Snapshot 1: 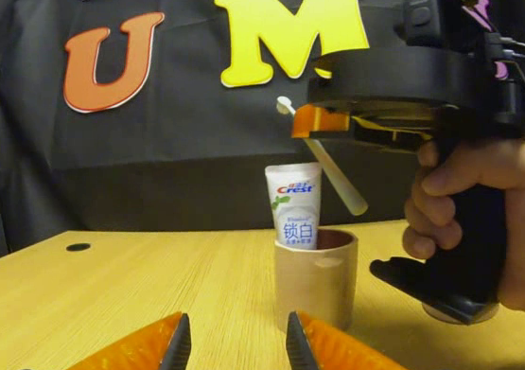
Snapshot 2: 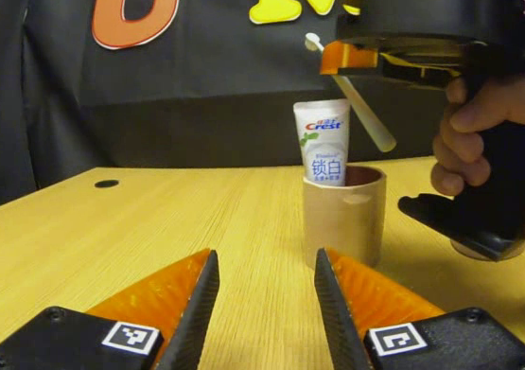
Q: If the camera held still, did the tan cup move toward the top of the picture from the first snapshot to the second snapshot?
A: yes
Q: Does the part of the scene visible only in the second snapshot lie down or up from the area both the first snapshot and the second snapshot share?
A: down
